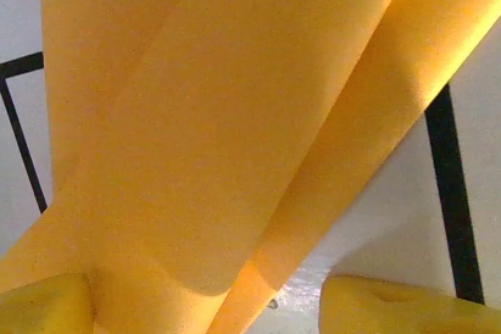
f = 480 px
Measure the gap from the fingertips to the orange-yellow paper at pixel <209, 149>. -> Approximately 3.2 centimeters.
